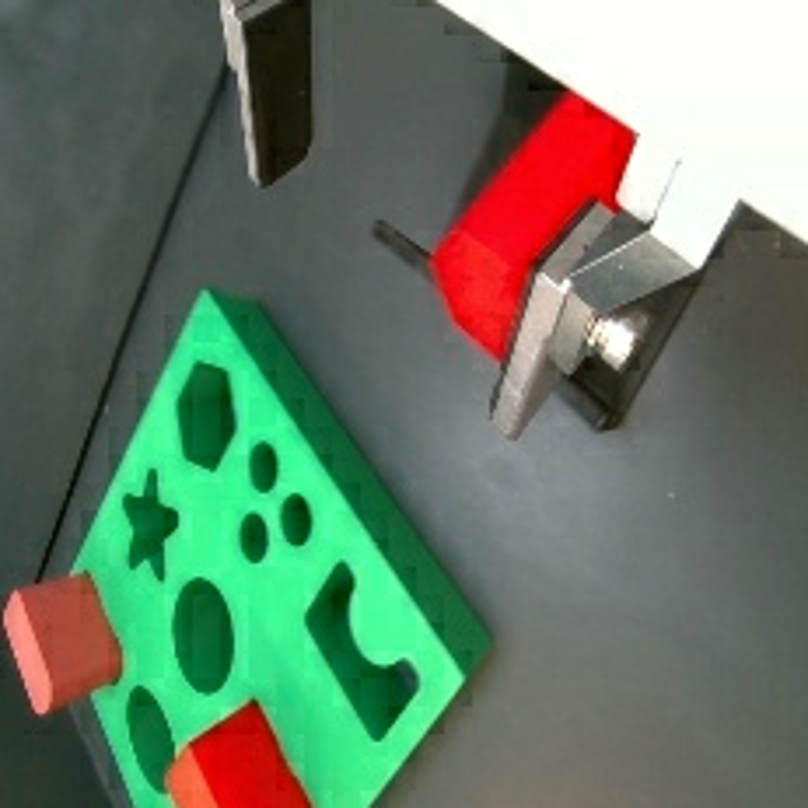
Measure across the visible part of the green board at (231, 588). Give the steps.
True span ≈ 20.6 cm
Edges: (122, 665), (380, 485)
Apparent span = √((380 − 122)² + (665 − 485)²) = 315 px
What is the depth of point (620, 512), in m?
0.268
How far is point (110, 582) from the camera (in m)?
0.383
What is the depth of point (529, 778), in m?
0.283
